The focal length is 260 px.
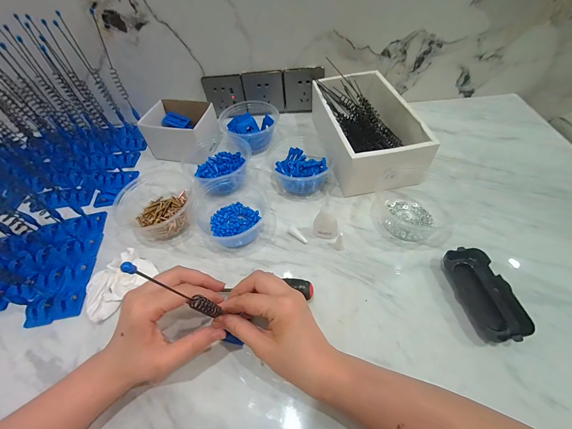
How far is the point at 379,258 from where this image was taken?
37.3cm

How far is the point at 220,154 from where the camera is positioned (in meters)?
0.484

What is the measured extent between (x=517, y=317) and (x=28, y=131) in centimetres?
86.3

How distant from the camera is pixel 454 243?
37.8cm

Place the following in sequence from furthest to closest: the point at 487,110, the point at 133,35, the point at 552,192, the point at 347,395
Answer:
1. the point at 487,110
2. the point at 133,35
3. the point at 552,192
4. the point at 347,395

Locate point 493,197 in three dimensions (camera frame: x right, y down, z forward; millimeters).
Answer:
(325, -26, 412)

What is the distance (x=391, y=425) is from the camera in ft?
0.734

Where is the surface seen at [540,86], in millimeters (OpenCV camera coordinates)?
(564, -284, 582)

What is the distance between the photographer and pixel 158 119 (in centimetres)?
52.3

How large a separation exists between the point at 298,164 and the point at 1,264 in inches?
18.86

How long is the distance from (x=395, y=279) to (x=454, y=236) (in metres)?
0.117

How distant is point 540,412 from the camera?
10.15 inches

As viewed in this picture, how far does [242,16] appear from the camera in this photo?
18.64 inches

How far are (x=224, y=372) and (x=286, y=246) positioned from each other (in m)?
0.178

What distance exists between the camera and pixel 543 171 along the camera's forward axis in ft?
1.418

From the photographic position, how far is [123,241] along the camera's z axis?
1.376 ft

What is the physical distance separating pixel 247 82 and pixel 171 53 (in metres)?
0.149

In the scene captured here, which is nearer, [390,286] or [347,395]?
[347,395]

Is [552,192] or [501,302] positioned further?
[552,192]

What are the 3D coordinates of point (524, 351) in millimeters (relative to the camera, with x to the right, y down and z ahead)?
(262, 150, 289)

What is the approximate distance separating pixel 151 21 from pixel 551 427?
75.8cm

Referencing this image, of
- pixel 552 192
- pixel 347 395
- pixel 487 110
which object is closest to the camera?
pixel 347 395

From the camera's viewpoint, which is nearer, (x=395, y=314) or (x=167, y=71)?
(x=395, y=314)
